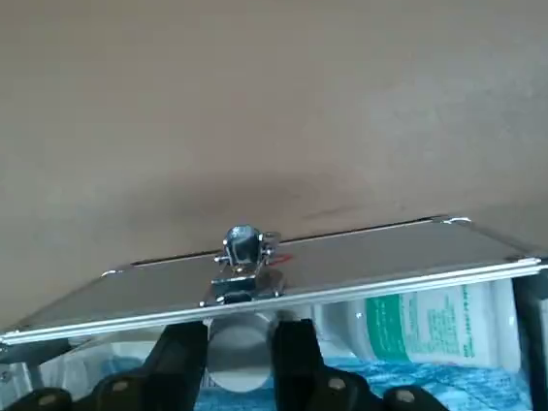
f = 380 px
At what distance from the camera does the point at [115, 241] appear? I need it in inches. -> 10.6 in
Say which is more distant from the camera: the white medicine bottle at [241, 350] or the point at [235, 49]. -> The point at [235, 49]
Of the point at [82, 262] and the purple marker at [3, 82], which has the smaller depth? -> No purple marker in view, so I can't say.
